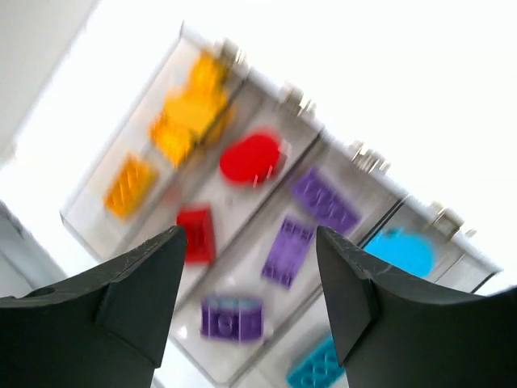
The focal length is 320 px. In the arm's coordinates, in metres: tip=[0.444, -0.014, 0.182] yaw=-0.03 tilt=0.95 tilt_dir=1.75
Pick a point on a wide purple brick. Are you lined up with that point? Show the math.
Wide purple brick: pixel (230, 318)
Going straight down, the gripper lands at: (302, 219)
Gap right in the picture ≈ -0.061 m
Gap up in the picture ≈ -0.090 m
Picture right, in the arm's axes = (cos(yaw), sin(yaw)) = (cos(-0.03), sin(-0.03)) = (1.000, -0.030)
Picture up, in the arm's axes = (-sin(yaw), cos(yaw)) = (0.030, 1.000)
Move = gap right × picture right + gap up × picture up = -0.061 × (1.000, -0.030) + (-0.090) × (0.030, 1.000) = (-0.064, -0.088) m
New position = tip + move = (0.444, -0.014) + (-0.064, -0.088) = (0.380, -0.102) m
Distance to move = √((-0.064)² + (-0.088)²) = 0.109 m
Lined up (within 0.02 m)? 0.109 ≥ 0.02, so no
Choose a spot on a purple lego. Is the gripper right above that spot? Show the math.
Purple lego: pixel (289, 248)
Going straight down, the gripper lands at: (302, 219)
Gap right in the picture ≈ -0.010 m
Gap up in the picture ≈ -0.026 m
Picture right, in the arm's axes = (cos(yaw), sin(yaw)) = (cos(-0.03), sin(-0.03)) = (1.000, -0.030)
Picture up, in the arm's axes = (-sin(yaw), cos(yaw)) = (0.030, 1.000)
Move = gap right × picture right + gap up × picture up = -0.010 × (1.000, -0.030) + (-0.026) × (0.030, 1.000) = (-0.011, -0.026) m
New position = tip + move = (0.444, -0.014) + (-0.011, -0.026) = (0.433, -0.040) m
Distance to move = √((-0.011)² + (-0.026)²) = 0.028 m
Lined up (within 0.02 m)? 0.028 ≥ 0.02, so no
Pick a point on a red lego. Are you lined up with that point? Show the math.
Red lego: pixel (195, 218)
Going straight down, the gripper lands at: (302, 219)
Gap right in the picture ≈ -0.106 m
Gap up in the picture ≈ 0.002 m
Picture right, in the arm's axes = (cos(yaw), sin(yaw)) = (cos(-0.03), sin(-0.03)) = (1.000, -0.030)
Picture up, in the arm's axes = (-sin(yaw), cos(yaw)) = (0.030, 1.000)
Move = gap right × picture right + gap up × picture up = -0.106 × (1.000, -0.030) + 0.002 × (0.030, 1.000) = (-0.106, 0.005) m
New position = tip + move = (0.444, -0.014) + (-0.106, 0.005) = (0.338, -0.009) m
Distance to move = √((-0.106)² + 0.005²) = 0.106 m
Lined up (within 0.02 m)? 0.106 ≥ 0.02, so no
